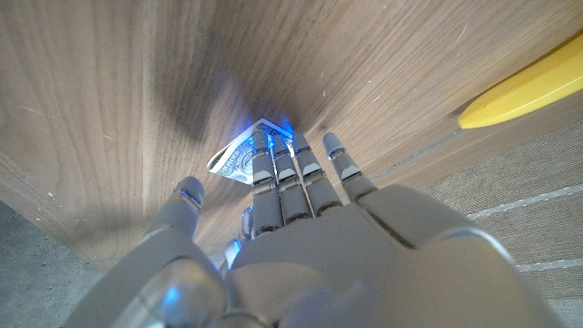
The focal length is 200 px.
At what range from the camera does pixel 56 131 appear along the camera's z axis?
4.35 inches

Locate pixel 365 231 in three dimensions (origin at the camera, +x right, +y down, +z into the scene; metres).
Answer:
(0.025, 0.018, 0.065)

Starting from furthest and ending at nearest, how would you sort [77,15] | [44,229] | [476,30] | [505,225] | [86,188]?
[505,225], [44,229], [86,188], [476,30], [77,15]

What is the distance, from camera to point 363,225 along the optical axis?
0.066 m

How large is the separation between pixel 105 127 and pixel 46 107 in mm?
22

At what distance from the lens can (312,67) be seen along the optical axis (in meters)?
0.106

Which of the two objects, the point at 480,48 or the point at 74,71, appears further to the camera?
the point at 480,48

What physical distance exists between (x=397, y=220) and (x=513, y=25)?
12.7 cm

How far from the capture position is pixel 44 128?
10.7 cm

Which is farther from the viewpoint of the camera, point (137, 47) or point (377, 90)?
point (377, 90)

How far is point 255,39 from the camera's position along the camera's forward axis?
0.290ft

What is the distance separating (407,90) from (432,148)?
0.110 m

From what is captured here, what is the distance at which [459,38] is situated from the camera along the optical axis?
0.108m

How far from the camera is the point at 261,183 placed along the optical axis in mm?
97

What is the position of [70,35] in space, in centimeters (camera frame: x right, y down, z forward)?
(-8.1, -4.6, 7.6)

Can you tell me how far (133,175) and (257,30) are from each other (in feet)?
0.450

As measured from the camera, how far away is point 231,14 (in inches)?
3.10

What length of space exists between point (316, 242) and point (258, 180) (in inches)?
1.71

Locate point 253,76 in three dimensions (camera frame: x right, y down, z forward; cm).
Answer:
(-1.7, -4.3, 10.3)

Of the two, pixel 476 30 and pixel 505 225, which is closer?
pixel 476 30

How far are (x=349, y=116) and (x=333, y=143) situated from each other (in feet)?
0.110

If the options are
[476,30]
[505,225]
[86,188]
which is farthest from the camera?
[505,225]

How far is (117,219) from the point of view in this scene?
21.3 centimetres
